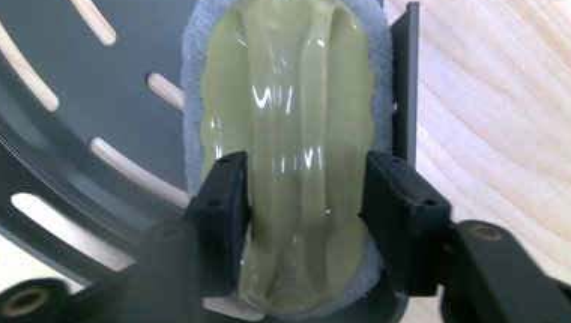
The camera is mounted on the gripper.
**At what distance from the camera does the tray at (41,45) appear? Measure in cm. No need to be exact.**
Approximately 14 cm.

**What's the spatial distance between the tray at (41,45) and point (131,146)? Measure in cm. No need to be exact.**
Best guess: 6 cm.

**Depth to point (456,119), please. Measure in cm. No need to be exact.**
I'd estimate 15 cm.

**From where this photo was taken, how far away is point (197,206)? Measure in cm. No need to be exact.**
7 cm from the camera.

**Say the depth of point (96,62). Measure in cm. No need to be exact.**
About 14 cm.

**Estimate the true distance between point (301,86) and point (17,99). Measure in cm. No need to be exact.**
It's about 14 cm.

**Which one is less deep in the scene, point (301,86) or point (244,313)?**
The nearer one is point (301,86).

**Does point (17,99) fall at a range of less than 8 cm from the camera? Answer yes or no.**
No.

